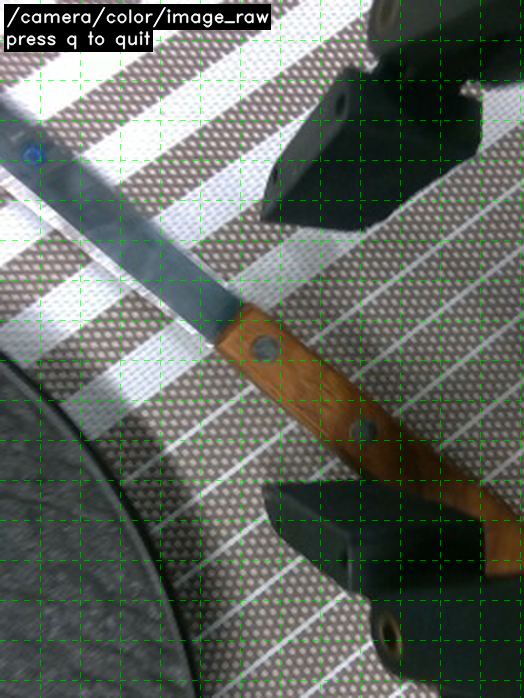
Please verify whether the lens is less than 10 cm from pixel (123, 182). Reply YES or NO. NO
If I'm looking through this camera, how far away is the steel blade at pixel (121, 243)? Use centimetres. approximately 12.4 cm
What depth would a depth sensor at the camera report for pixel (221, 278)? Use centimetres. approximately 12.7 cm
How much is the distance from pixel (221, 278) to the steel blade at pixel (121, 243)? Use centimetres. approximately 2.7 cm
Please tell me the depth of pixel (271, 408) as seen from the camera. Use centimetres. approximately 12.3 cm
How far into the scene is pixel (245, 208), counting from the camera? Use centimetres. approximately 13.0 cm
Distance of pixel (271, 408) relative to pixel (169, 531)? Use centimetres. approximately 4.1 cm
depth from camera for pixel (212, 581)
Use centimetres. approximately 11.6 cm
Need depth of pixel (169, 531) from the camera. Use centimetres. approximately 11.7 cm
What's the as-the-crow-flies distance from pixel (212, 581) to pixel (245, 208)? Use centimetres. approximately 9.8 cm
